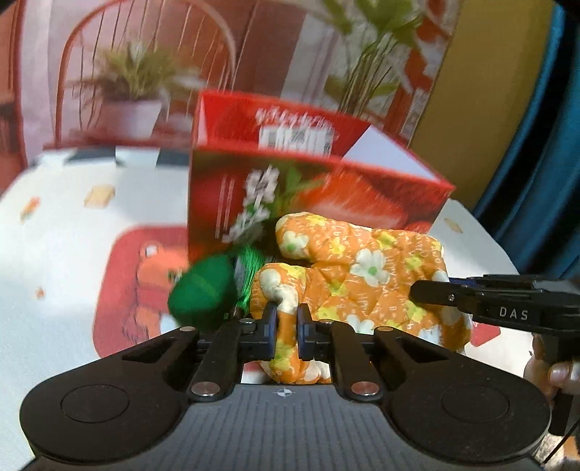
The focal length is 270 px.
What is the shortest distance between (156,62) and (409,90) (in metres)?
0.612

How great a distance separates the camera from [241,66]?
1.546 feet

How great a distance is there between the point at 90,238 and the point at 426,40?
0.804 m

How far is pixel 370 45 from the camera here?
47.5 cm

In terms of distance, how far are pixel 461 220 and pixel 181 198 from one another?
59.2 centimetres

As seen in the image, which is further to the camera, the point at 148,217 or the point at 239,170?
the point at 148,217

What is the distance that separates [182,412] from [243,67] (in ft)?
1.957

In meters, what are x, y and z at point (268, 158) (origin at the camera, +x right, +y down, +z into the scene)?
(-0.012, -0.069, 0.206)

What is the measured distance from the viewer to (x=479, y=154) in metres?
0.617

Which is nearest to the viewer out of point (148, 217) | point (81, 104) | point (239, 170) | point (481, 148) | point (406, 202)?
point (239, 170)

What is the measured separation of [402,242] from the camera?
0.206 m

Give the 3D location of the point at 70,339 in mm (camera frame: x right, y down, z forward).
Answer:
(-182, 80, 165)

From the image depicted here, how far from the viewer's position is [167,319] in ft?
0.698

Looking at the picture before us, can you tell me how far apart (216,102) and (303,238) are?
11.36 inches

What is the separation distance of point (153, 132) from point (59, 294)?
17.99 inches

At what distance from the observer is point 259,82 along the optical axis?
506 mm

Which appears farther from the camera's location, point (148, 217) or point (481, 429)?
point (148, 217)

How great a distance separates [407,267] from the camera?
200 mm

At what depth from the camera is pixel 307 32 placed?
1.443 ft

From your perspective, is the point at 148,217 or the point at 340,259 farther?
the point at 148,217

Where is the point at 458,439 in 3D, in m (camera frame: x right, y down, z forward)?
(0.036, 0.040, 0.036)

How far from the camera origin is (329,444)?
42 mm

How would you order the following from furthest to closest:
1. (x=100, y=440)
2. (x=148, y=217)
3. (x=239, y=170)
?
(x=148, y=217), (x=239, y=170), (x=100, y=440)
